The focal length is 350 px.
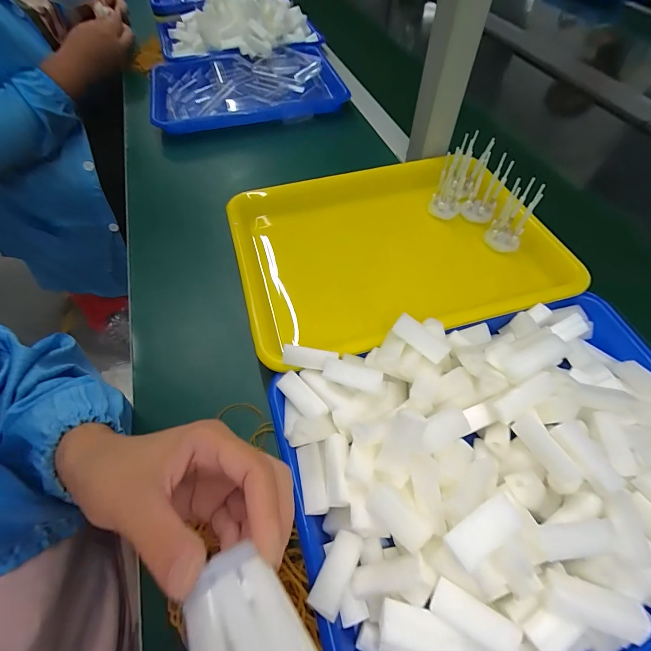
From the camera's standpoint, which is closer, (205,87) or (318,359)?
(318,359)

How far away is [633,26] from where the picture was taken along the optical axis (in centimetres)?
126.3

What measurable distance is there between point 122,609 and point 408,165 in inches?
21.84

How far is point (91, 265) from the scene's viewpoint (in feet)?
3.045

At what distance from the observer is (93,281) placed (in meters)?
1.020

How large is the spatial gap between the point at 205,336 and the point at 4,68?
2.190 ft

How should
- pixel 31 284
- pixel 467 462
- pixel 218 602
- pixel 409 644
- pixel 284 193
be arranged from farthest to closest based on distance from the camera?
pixel 31 284
pixel 284 193
pixel 467 462
pixel 409 644
pixel 218 602

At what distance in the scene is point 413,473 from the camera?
0.229m

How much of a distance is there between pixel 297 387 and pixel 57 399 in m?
0.169

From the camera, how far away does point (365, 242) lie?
0.521 meters

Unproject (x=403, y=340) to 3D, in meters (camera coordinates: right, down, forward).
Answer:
(0.061, 0.012, 0.275)

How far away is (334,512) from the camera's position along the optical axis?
0.808 ft

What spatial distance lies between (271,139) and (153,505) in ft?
1.934

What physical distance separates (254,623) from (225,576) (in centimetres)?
2.0

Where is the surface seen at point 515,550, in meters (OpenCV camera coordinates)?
(0.106, 0.125, 0.193)

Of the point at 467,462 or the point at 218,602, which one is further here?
the point at 467,462

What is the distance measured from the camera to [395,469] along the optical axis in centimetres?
23.4

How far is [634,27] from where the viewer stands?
1.265m

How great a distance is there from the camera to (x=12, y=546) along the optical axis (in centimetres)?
20.4

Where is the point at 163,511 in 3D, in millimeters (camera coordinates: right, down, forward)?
(-77, 89, 166)

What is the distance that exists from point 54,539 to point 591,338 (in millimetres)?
471

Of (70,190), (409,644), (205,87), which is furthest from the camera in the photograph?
(70,190)

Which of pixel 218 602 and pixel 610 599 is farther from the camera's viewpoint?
pixel 610 599
